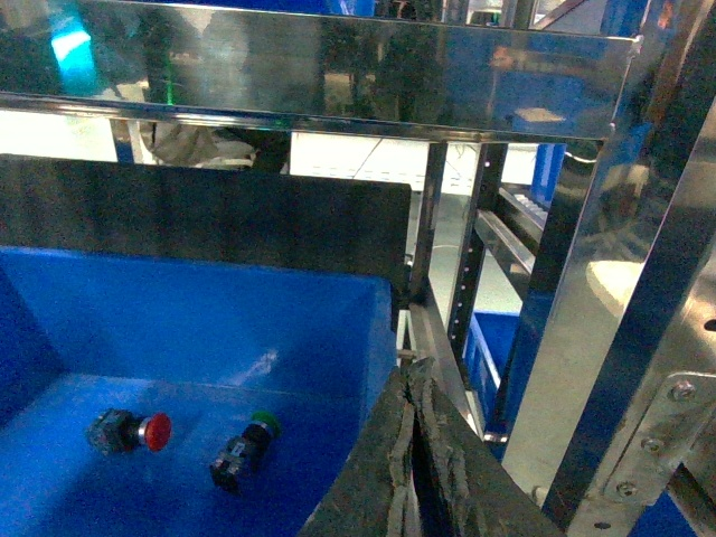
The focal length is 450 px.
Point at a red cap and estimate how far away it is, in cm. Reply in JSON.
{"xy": [158, 431], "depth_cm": 45.6}
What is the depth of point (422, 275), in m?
1.046
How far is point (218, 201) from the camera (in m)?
0.487
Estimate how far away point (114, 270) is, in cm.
50.3
